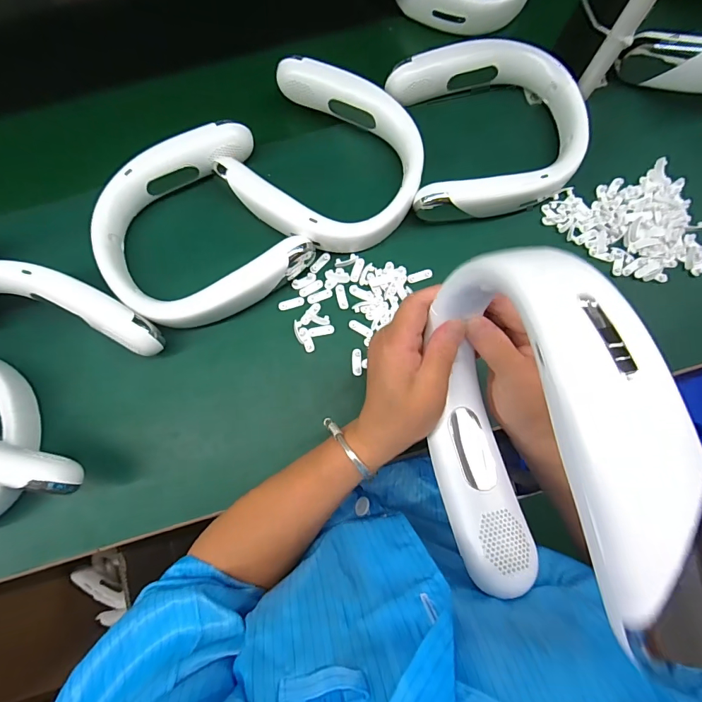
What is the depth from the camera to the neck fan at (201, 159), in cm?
43.3
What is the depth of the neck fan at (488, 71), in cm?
45.3
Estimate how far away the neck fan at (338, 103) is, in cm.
44.8
